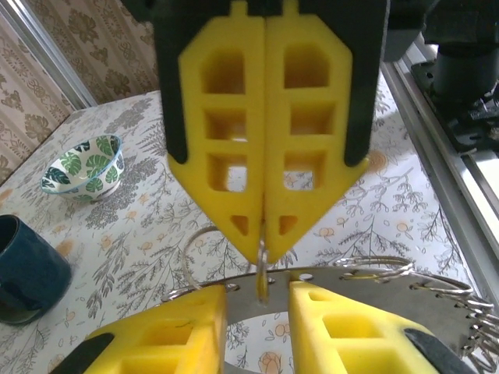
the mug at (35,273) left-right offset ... left by 0.22 m
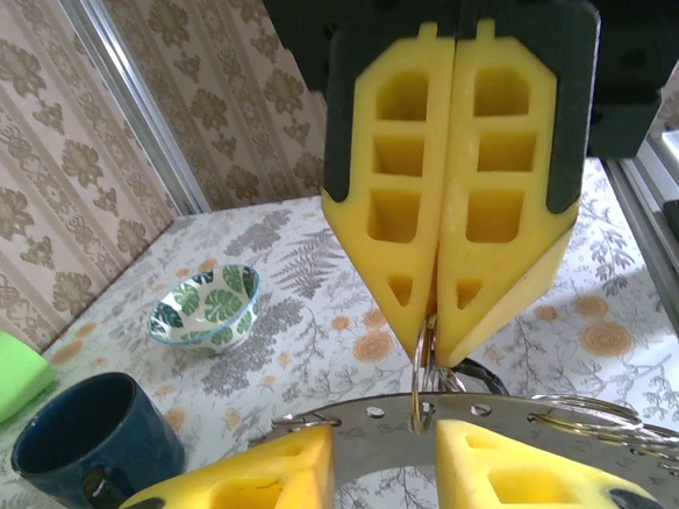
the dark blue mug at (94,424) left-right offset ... left by 0.23 m
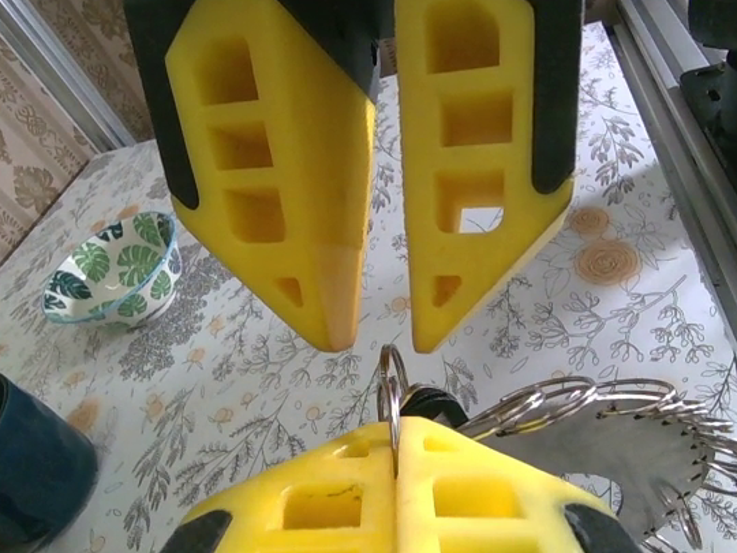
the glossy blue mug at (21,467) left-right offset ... left by 0.21 m
